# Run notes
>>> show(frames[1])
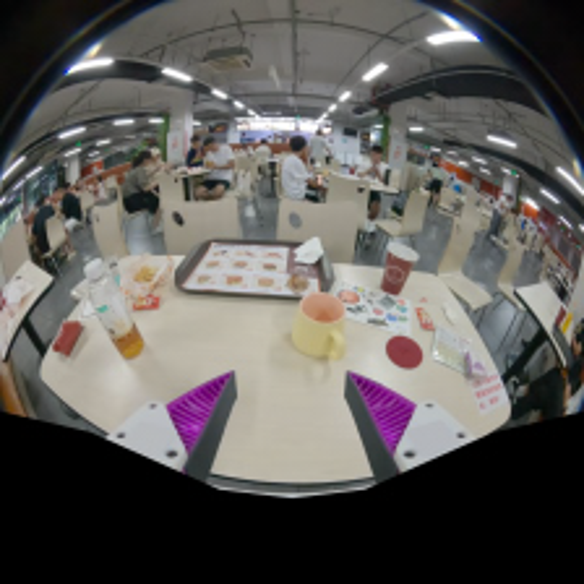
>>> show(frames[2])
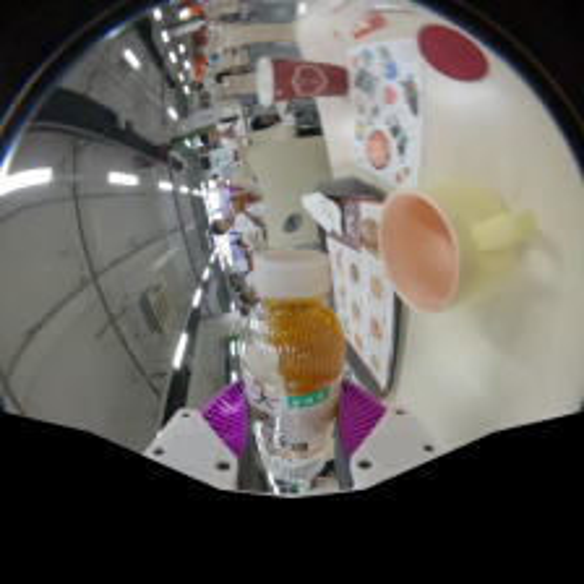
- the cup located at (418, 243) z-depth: 16.7 centimeters
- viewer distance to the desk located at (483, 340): 15.8 centimeters
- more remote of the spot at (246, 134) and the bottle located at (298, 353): The spot at (246, 134)
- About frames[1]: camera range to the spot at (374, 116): 551.6 centimeters
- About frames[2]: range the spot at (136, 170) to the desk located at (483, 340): 710.6 centimeters
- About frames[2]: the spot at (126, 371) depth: 330.9 centimeters
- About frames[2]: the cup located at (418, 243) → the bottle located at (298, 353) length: 14.4 centimeters
